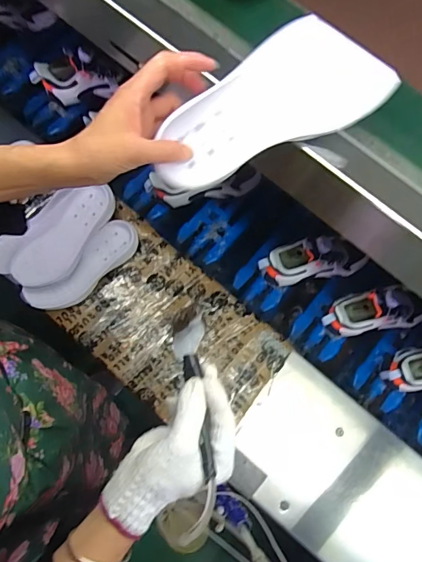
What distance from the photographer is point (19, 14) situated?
895mm

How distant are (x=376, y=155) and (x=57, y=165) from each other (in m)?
0.292

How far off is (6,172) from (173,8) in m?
0.240

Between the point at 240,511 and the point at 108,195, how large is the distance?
0.543 metres

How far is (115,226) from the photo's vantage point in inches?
29.23

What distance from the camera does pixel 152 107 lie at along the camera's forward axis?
41.9 cm

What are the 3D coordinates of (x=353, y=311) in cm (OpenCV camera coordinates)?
(23.6, 5.2, 70.7)

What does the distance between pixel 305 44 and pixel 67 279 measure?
0.515 meters

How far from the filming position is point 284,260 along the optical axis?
2.402 ft

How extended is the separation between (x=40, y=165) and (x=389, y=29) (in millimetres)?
302

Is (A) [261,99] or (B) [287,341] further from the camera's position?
(B) [287,341]

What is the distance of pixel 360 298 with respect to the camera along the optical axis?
2.347 feet

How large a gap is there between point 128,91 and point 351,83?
18.4cm

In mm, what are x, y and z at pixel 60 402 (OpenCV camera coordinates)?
(-187, 152, 502)

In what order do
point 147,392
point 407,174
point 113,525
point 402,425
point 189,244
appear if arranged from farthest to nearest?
point 402,425
point 189,244
point 147,392
point 407,174
point 113,525

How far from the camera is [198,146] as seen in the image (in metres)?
0.411

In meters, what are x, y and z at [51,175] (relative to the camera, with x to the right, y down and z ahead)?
(-0.147, -0.097, 0.388)

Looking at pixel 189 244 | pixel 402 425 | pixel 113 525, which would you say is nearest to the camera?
pixel 113 525

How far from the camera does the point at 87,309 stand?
2.373 ft

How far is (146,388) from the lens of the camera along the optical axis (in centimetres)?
68.7

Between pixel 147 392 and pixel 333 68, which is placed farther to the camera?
pixel 147 392

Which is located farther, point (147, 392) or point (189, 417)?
point (147, 392)

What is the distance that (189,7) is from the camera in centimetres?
45.3
